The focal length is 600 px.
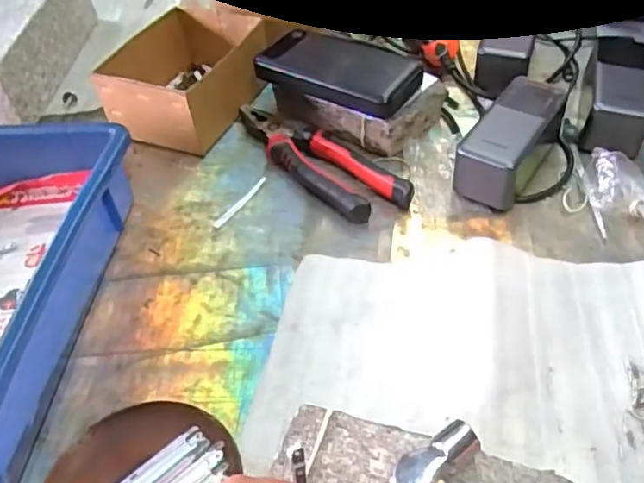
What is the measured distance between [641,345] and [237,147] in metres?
0.393

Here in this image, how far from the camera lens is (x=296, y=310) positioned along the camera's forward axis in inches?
17.50

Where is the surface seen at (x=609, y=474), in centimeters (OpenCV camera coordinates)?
(17.2, 13.9, 34.9)

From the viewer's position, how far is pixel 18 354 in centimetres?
36.2

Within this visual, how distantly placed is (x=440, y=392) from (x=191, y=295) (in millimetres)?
206

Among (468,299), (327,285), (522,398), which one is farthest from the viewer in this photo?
(327,285)

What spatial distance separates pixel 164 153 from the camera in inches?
23.55

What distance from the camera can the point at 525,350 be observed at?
1.302 feet

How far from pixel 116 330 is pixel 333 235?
18.4 cm

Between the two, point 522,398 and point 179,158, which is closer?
point 522,398

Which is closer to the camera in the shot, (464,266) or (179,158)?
(464,266)

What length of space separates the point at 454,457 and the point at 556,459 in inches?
4.22

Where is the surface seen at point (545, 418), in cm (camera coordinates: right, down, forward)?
(14.2, 11.2, 37.2)

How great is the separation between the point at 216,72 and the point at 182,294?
220 mm

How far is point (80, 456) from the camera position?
369mm

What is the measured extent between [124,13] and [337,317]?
56.3 cm

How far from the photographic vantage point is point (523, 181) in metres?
0.511

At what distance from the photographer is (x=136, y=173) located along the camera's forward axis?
22.89 inches

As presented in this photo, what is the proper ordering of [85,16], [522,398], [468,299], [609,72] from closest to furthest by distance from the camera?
[522,398] → [468,299] → [609,72] → [85,16]

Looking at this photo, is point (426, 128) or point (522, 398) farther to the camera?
point (426, 128)

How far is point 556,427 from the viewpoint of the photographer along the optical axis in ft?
1.213

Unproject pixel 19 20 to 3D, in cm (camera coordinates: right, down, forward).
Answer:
(-31.4, -23.0, 63.3)

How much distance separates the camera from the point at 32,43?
2.079 ft
